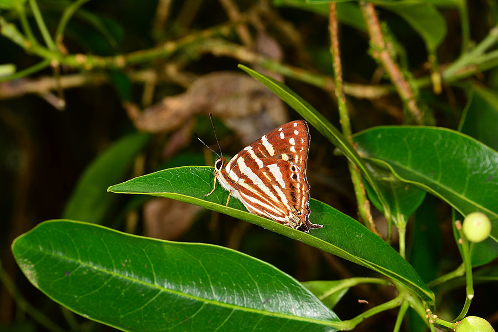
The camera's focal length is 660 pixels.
Q1. Which lies at a shorter distance from the camera: the butterfly or the round green fruit at (476, 227)?
A1. round green fruit

Q2. how wide would u say the butterfly is
Measure in centimeters.
A2. 2.1

Q3. How much is the width of the brown stem at (345, 118) in centimeters?
A3. 0.2

Q4. Estimate the actual length of the green leaf at (325, 215). Measure in centimeters.
A4. 6.9

